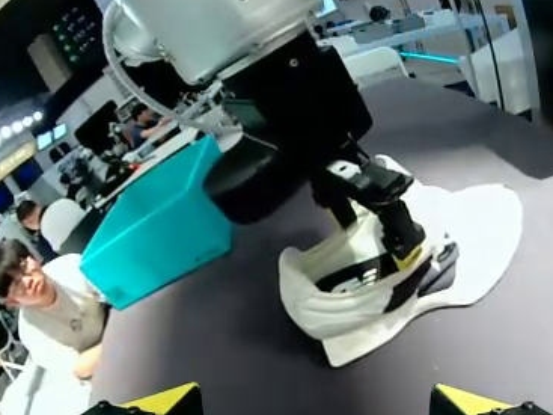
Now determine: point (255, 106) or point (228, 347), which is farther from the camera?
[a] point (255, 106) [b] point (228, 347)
[b]
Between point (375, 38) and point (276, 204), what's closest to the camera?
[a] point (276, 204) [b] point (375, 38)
[a]
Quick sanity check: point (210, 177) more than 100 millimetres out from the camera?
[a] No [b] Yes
[b]
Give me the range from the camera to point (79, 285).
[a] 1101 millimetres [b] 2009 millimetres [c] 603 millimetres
[a]
